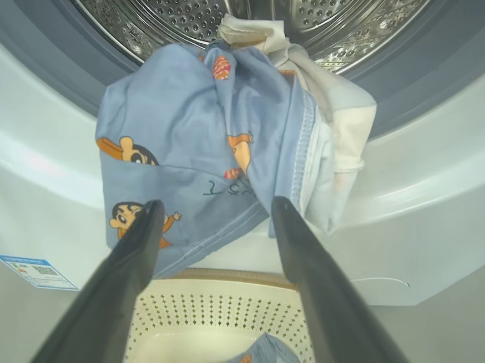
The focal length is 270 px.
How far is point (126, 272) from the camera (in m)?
0.07
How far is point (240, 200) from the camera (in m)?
0.19
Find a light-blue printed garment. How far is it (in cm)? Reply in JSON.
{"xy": [206, 118], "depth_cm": 16.4}
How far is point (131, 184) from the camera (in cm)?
17.7
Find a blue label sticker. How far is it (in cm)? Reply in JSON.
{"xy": [36, 270], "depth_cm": 35.1}
